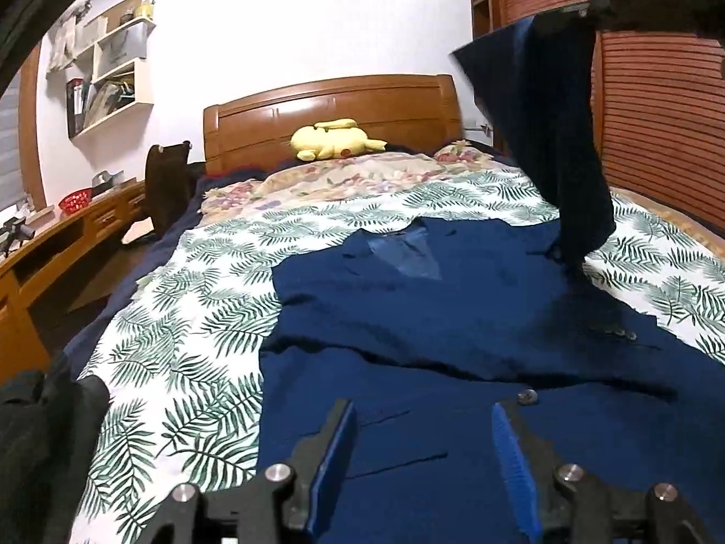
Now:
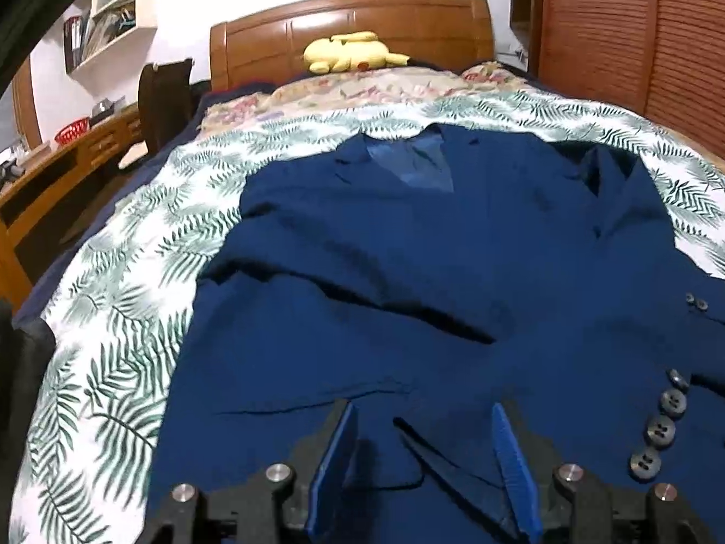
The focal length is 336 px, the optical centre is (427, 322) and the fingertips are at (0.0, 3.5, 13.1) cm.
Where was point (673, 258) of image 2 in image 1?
[611, 307]
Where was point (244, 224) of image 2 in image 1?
[285, 310]
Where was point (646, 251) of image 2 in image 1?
[589, 305]
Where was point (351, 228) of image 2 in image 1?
[373, 313]
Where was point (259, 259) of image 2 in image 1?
[309, 337]
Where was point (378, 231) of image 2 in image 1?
[392, 313]
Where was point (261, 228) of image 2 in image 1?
[303, 314]
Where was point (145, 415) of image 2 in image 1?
[232, 448]
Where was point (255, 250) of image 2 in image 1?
[302, 330]
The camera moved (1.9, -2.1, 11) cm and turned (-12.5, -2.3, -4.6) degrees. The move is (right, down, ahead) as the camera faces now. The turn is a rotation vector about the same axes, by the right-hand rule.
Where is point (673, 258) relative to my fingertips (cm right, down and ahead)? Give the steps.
In image 1: (611, 307)
Lens distortion: too large to triangulate
Depth by eye ≈ 19.6 cm
Right of the camera ≈ 18.2 cm
Down from the camera ≈ -4.7 cm
From the fingertips = (right, down, depth) − fingertips = (18.2, -4.7, 19.6) − (0.0, 3.5, 13.1) = (18.2, -8.2, 6.5) cm
Between the fingers? no
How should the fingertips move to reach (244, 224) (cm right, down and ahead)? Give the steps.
In image 1: (285, 310)
Lens distortion: too large to triangulate
Depth by eye ≈ 25.6 cm
Right of the camera ≈ -16.2 cm
Down from the camera ≈ -8.7 cm
From the fingertips = (right, down, depth) − fingertips = (-16.2, -8.7, 25.6) − (0.0, 3.5, 13.1) = (-16.2, -12.2, 12.5) cm
Between the fingers? no
